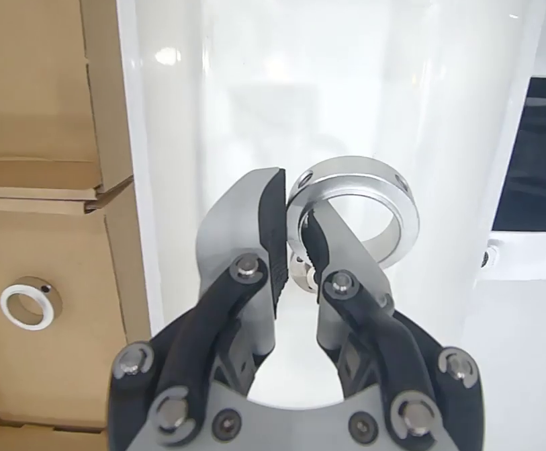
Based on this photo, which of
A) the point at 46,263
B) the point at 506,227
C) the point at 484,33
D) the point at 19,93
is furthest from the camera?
the point at 506,227

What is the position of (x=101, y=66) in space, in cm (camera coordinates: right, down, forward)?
(-10.1, -9.3, 18.4)

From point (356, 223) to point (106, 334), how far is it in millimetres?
262

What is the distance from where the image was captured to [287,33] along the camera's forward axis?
0.221m

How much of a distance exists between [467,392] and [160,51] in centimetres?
26.1

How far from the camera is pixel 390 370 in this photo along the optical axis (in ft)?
0.224

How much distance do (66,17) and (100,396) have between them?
35.8cm

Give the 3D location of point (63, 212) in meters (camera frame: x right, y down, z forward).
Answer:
(-0.130, -0.008, 0.204)

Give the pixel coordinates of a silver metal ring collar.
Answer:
[354, 169]

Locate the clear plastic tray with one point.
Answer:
(346, 11)

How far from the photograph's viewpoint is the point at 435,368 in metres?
0.074

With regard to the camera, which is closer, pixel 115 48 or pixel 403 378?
pixel 403 378

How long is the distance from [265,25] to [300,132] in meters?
0.081

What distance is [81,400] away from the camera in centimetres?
36.0

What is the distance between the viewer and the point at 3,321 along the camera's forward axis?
12.78 inches

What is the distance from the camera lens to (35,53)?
22.9cm

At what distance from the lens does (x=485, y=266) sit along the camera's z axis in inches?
25.51

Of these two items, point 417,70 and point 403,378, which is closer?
point 403,378

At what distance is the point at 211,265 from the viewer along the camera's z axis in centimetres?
9.1
